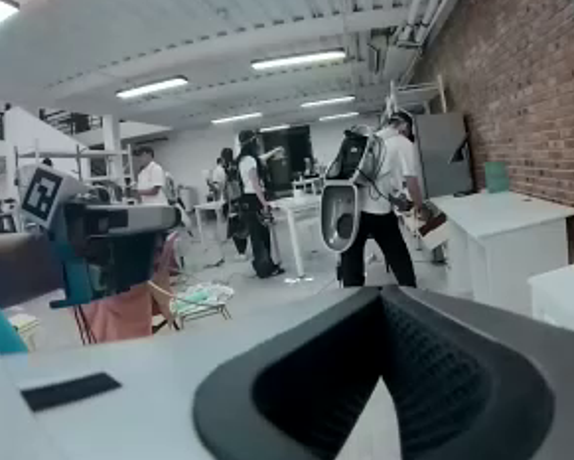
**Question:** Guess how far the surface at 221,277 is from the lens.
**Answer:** roughly 3.78 m

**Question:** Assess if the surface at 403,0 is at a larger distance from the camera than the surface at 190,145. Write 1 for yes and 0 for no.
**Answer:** 0

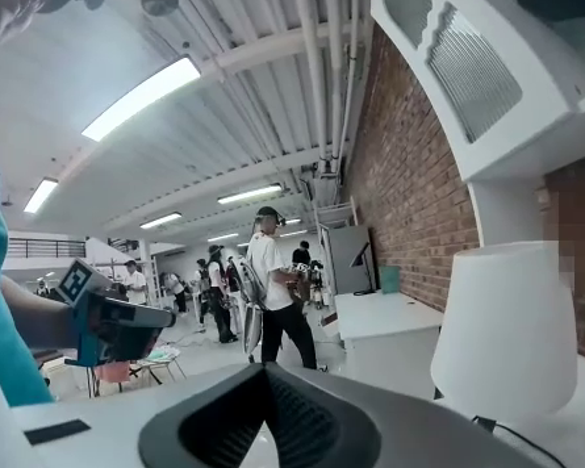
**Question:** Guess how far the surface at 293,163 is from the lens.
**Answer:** roughly 3.26 m

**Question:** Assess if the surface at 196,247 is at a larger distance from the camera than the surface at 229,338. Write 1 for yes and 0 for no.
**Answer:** 1

